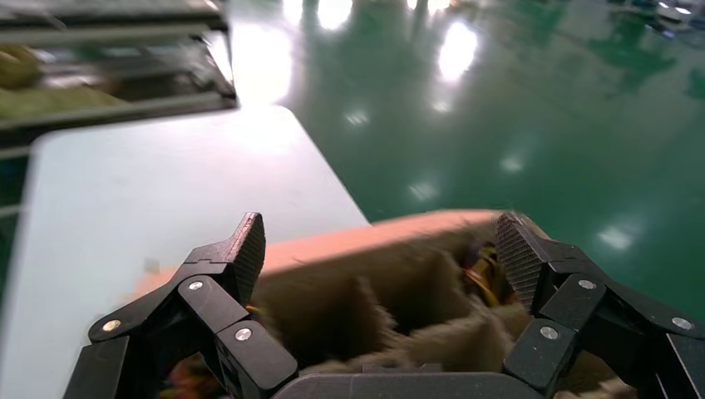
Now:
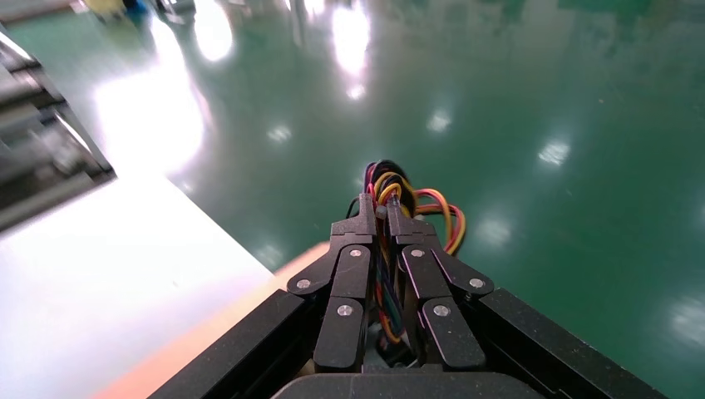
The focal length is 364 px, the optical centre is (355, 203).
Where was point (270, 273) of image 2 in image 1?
[368, 224]
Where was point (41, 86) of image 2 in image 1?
[218, 13]
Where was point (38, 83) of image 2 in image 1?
[217, 8]
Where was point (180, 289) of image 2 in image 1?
[297, 209]
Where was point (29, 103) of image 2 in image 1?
[204, 23]
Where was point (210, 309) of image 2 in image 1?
[318, 232]
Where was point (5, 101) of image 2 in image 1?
[191, 17]
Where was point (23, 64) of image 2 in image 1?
out of view
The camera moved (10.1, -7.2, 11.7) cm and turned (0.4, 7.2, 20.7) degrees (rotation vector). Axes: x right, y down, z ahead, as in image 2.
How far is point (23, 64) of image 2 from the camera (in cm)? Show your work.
In image 1: out of view, so can't triangulate
Estimated depth ≈ 106.8 cm
